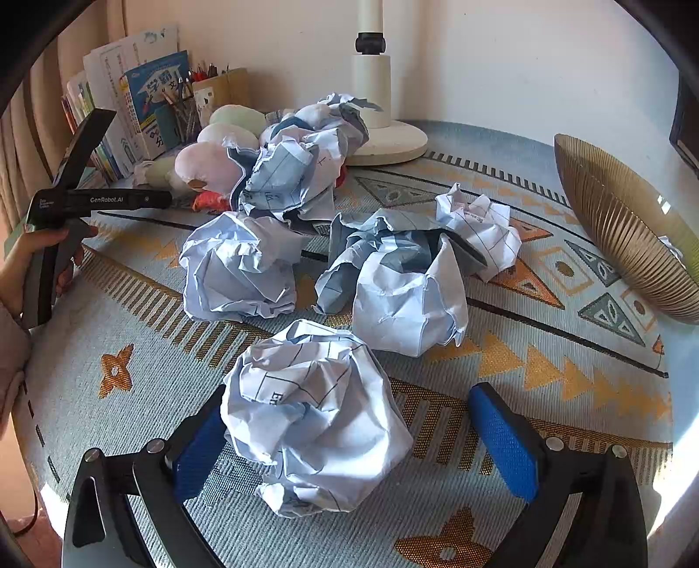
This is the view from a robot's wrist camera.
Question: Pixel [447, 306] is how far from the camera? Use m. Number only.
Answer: 0.09

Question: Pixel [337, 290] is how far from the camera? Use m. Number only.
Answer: 0.12

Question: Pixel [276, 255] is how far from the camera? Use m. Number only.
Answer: 0.10

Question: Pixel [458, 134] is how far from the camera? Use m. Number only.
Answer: 0.27

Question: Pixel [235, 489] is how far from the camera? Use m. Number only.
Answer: 0.08

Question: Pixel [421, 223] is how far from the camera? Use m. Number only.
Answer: 0.09

